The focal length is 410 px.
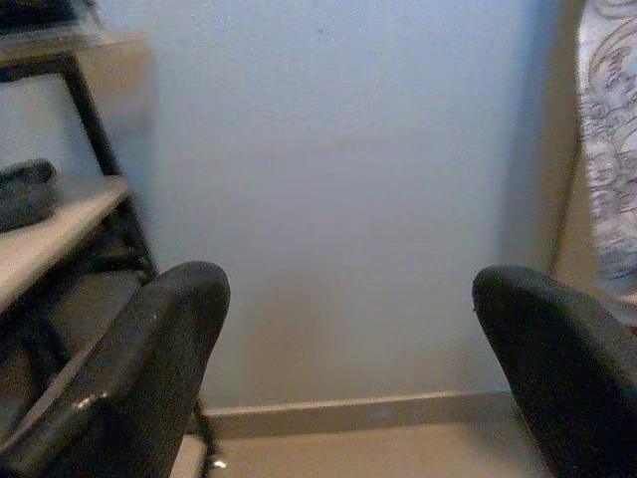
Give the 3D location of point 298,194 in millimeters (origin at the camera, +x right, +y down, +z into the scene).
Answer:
(-37, -76, 662)

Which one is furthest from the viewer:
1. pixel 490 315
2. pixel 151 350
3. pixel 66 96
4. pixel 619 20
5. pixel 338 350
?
pixel 338 350

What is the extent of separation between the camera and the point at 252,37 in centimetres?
55.3

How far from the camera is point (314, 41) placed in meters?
0.556

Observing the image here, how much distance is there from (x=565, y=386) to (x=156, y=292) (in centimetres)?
7.5

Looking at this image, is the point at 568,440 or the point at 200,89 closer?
the point at 568,440

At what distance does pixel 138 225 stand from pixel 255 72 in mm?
307

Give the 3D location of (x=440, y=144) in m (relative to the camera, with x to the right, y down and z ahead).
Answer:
(0.186, -0.150, 0.630)

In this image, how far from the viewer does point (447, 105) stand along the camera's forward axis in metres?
0.602

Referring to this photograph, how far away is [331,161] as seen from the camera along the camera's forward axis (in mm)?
638

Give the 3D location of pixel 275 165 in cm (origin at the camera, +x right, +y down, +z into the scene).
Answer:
(-7.2, -11.8, 63.9)

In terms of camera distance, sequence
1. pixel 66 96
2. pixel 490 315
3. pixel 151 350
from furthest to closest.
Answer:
pixel 66 96
pixel 490 315
pixel 151 350

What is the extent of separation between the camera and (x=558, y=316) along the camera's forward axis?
0.234 feet

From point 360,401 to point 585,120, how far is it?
2.224ft

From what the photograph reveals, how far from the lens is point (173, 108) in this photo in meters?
0.592

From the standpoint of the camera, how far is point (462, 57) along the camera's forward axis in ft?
1.870

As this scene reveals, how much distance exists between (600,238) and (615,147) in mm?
108

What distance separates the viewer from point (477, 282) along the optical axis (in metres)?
0.101

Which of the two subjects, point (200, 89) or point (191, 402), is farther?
point (200, 89)

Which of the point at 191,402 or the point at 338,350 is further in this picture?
the point at 338,350

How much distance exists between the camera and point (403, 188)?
663mm

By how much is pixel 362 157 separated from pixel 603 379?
1.956 feet
